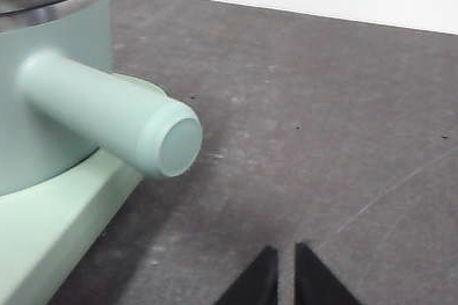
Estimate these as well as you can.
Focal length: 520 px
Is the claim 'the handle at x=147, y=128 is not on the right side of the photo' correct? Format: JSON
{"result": "yes"}
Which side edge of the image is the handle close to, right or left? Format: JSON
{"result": "left"}
